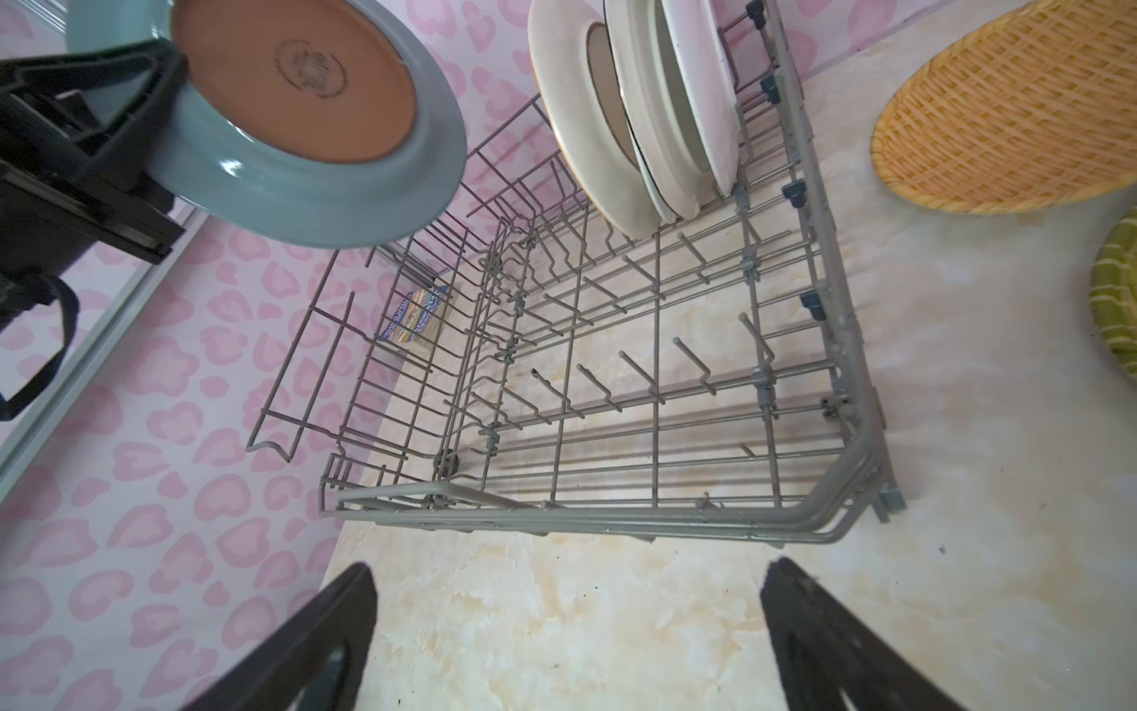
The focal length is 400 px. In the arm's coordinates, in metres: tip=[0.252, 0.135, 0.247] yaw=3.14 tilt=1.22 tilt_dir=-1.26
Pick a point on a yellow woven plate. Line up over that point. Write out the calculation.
Yellow woven plate: pixel (1008, 129)
Spot straight below the gripper: (813, 634)
Offset right in the picture ≈ 0.225 m
Offset up in the picture ≈ 0.272 m
Picture right, in the arm's axes = (cos(yaw), sin(yaw)) = (cos(3.14), sin(3.14)) = (-1.000, 0.002)
Picture up, in the arm's axes = (-sin(yaw), cos(yaw)) = (-0.002, -1.000)
Move = offset right * picture right + offset up * picture up = 0.225 * (-1.000, 0.002) + 0.272 * (-0.002, -1.000) = (-0.226, -0.272) m
Goal = tip + move = (0.252, 0.135) + (-0.226, -0.272) = (0.026, -0.137) m
Distance to move = sqrt((-0.226)^2 + (-0.272)^2) = 0.354 m
Lined up to begin with (within 0.02 m)? 0.354 >= 0.02, so no
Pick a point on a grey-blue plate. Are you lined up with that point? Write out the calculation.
Grey-blue plate: pixel (329, 205)
Spot straight below the gripper: (813, 634)
Offset right in the picture ≈ -0.141 m
Offset up in the picture ≈ 0.209 m
Picture right, in the arm's axes = (cos(yaw), sin(yaw)) = (cos(3.14), sin(3.14)) = (-1.000, 0.002)
Picture up, in the arm's axes = (-sin(yaw), cos(yaw)) = (-0.002, -1.000)
Move = offset right * picture right + offset up * picture up = -0.141 * (-1.000, 0.002) + 0.209 * (-0.002, -1.000) = (0.141, -0.209) m
Goal = tip + move = (0.252, 0.135) + (0.141, -0.209) = (0.393, -0.074) m
Distance to move = sqrt(0.141^2 + (-0.209)^2) = 0.252 m
Lined up (within 0.02 m)? 0.252 >= 0.02, so no
